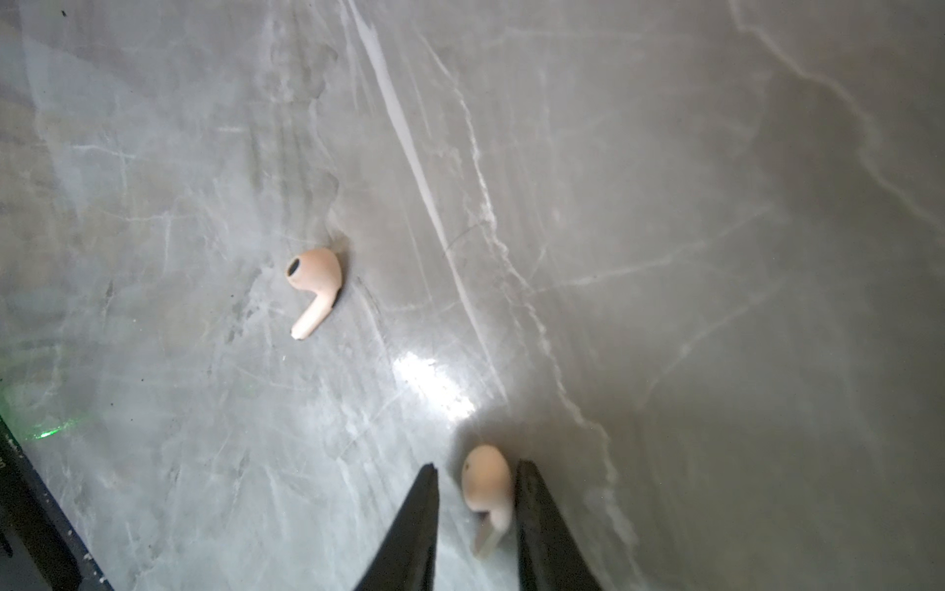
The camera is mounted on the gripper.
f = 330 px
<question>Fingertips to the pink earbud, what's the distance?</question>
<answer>6 mm.</answer>
